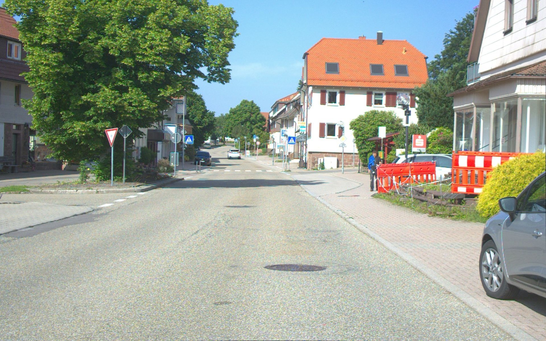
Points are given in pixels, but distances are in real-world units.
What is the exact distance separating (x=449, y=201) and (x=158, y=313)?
53.4 ft

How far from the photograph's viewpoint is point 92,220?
21826mm

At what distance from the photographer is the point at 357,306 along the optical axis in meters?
9.76

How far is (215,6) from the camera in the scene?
43.8 meters

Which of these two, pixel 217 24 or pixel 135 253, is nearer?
pixel 135 253

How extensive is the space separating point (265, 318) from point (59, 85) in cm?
3305

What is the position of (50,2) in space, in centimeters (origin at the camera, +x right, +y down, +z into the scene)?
(-886, -655, 3905)

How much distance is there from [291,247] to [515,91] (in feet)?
37.1

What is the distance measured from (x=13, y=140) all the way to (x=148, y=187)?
67.8ft

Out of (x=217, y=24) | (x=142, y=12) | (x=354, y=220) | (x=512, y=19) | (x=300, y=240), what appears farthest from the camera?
(x=217, y=24)

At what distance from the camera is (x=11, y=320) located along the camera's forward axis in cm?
877

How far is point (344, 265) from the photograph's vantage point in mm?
13406

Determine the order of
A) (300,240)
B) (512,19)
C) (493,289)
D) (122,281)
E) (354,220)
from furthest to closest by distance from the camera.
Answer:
(512,19), (354,220), (300,240), (122,281), (493,289)

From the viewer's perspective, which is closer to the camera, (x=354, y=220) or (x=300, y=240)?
(x=300, y=240)

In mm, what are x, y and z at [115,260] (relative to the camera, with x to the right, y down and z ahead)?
(-2202, 1322, 13811)

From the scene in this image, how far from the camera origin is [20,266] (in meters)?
12.9

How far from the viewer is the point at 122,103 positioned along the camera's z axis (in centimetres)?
3943

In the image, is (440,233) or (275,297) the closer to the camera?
(275,297)

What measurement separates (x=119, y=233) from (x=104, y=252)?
3.58 meters

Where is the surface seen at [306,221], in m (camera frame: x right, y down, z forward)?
(0.79, 1.23, 22.08)

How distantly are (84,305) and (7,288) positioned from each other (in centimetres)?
168

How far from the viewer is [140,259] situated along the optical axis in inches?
549

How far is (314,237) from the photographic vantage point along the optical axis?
1800 centimetres
